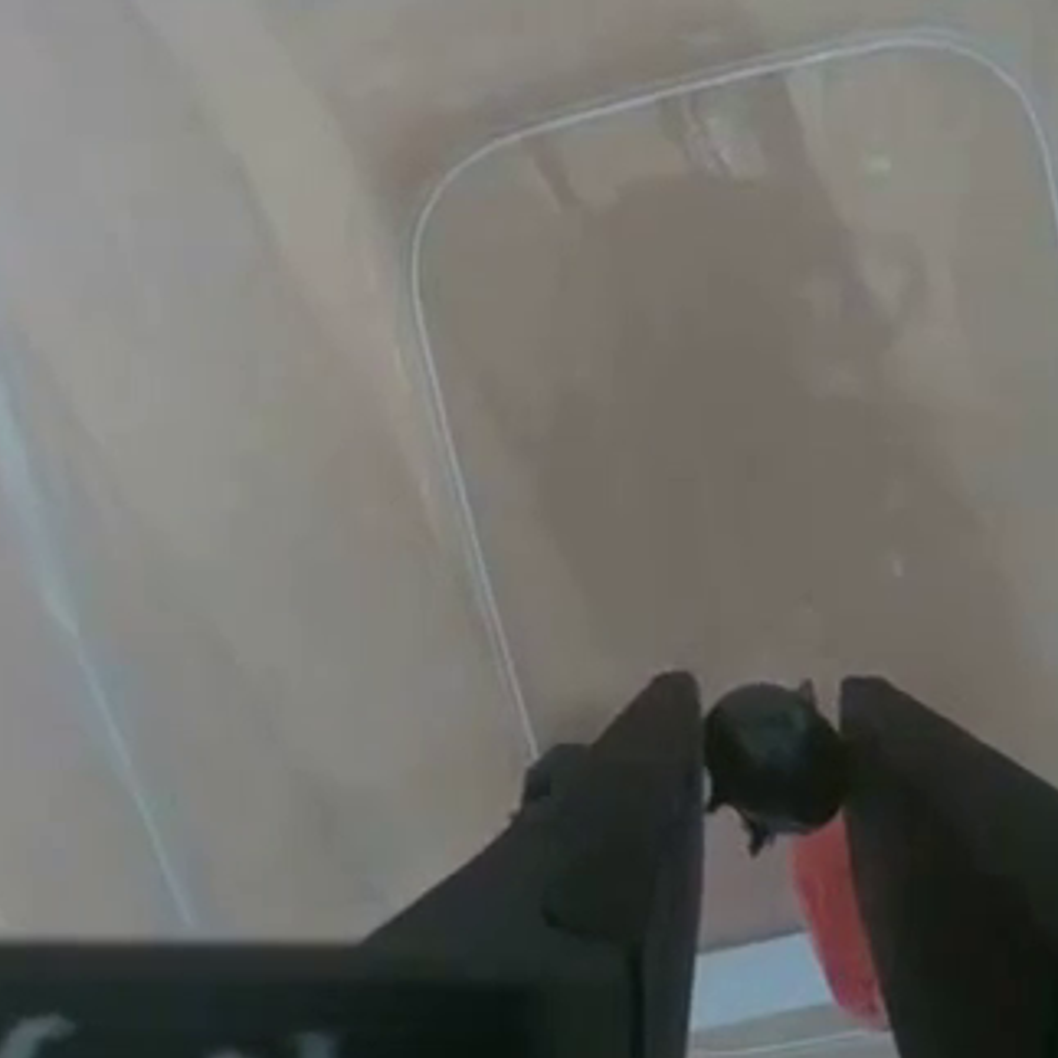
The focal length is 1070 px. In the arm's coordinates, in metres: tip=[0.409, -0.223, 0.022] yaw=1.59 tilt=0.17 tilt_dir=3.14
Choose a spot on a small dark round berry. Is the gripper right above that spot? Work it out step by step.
Small dark round berry: pixel (764, 751)
Spot straight below the gripper: (754, 752)
Gap right in the picture ≈ 0.000 m
Gap up in the picture ≈ 0.003 m
Picture right, in the arm's axes = (cos(yaw), sin(yaw)) = (cos(1.59), sin(1.59)) = (-0.019, 1.000)
Picture up, in the arm's axes = (-sin(yaw), cos(yaw)) = (-1.000, -0.019)
Move = gap right * picture right + gap up * picture up = 0.000 * (-0.019, 1.000) + 0.003 * (-1.000, -0.019) = (-0.003, 0.000) m
Goal = tip + move = (0.409, -0.223) + (-0.003, 0.000) = (0.406, -0.223) m
Distance to move = sqrt((-0.003)^2 + 0.000^2) = 0.003 m
Lined up (within 0.02 m)? 0.003 < 0.02, so yes
